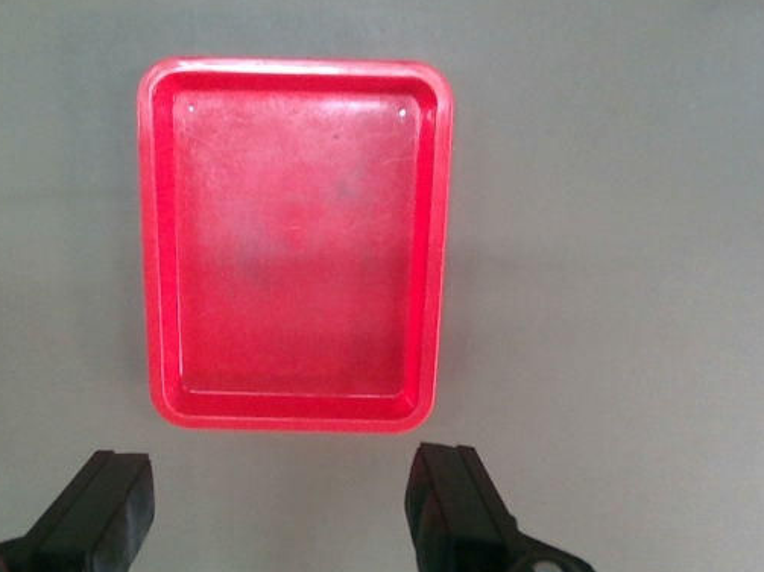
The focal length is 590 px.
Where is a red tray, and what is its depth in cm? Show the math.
Location: (293, 176)
Opposite edges: (289, 428), (296, 61)
Span in pixels = √((296 - 289)² + (428 - 61)²) = 367 px
Actual span ≈ 33.0 cm
Distance = focal length · actual span / span in pixels = 590 · 33.0 / 367 = 53.1 cm
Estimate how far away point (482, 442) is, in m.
0.586
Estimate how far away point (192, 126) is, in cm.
52.4
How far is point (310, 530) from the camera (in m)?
0.610
